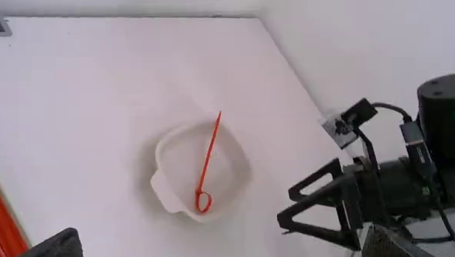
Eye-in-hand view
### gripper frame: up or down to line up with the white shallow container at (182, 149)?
You'd move down.

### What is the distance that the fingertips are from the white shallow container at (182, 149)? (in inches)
Distance is 16.4 in.

